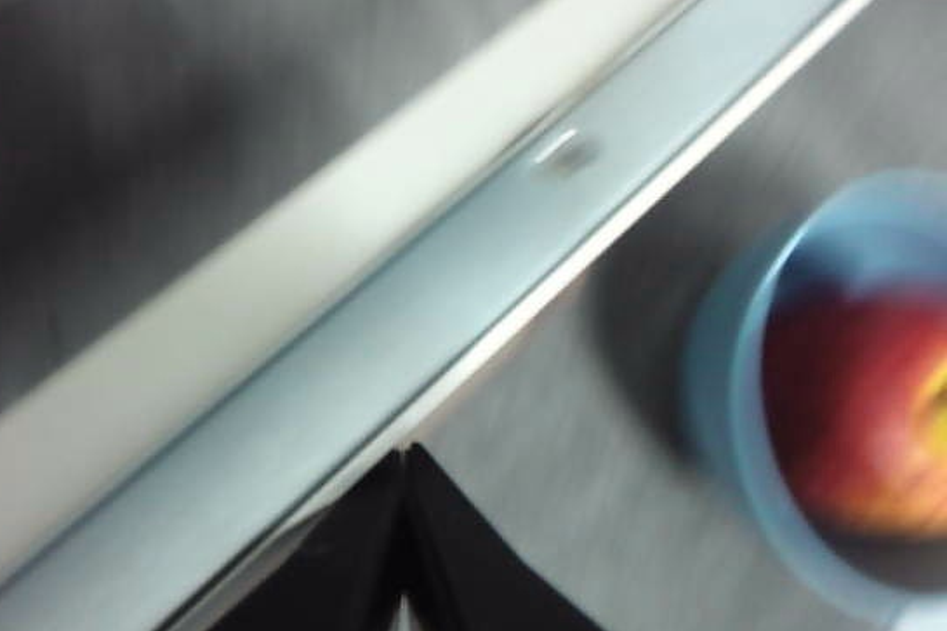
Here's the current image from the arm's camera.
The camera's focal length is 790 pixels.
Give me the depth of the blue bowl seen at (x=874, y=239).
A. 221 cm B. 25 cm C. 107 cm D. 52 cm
B

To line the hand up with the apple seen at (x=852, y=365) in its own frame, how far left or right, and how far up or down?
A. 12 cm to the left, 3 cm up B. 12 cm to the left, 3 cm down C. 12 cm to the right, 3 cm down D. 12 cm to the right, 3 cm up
C

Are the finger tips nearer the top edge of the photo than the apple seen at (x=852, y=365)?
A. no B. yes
A

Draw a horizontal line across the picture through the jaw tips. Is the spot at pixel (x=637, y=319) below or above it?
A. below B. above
B

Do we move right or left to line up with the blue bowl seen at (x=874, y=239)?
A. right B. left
A

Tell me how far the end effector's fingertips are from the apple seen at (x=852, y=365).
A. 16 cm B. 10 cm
A

